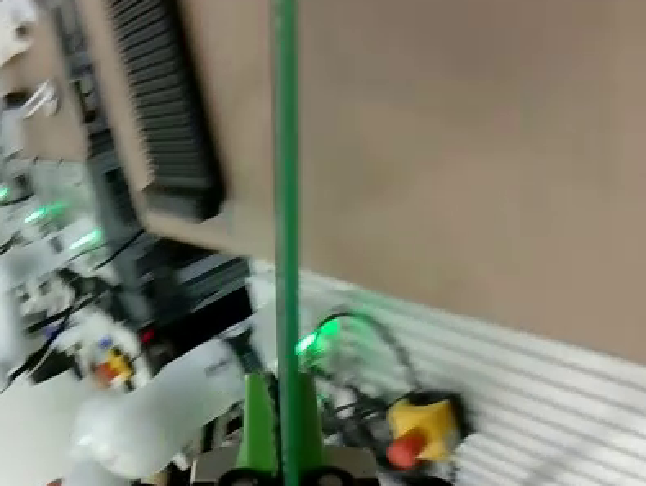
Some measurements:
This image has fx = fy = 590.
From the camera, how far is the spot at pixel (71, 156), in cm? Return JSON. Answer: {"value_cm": 179.1}
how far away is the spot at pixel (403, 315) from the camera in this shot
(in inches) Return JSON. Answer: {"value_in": 30.6}
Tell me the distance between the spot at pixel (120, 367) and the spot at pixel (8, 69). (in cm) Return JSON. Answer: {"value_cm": 126.9}
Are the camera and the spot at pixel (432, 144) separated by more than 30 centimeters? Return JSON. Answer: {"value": true}
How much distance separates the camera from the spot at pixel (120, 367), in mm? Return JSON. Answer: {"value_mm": 2017}
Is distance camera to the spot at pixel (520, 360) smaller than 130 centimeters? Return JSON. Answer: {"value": true}
